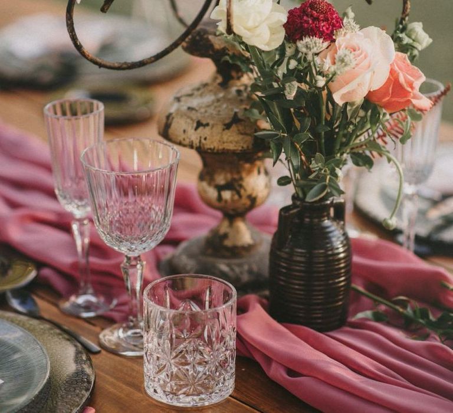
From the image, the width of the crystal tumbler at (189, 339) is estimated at 8 cm.
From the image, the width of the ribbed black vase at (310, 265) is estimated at 7 cm.
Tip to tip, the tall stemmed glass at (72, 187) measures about 21 cm.
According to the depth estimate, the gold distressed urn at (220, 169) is 114 cm from the camera.
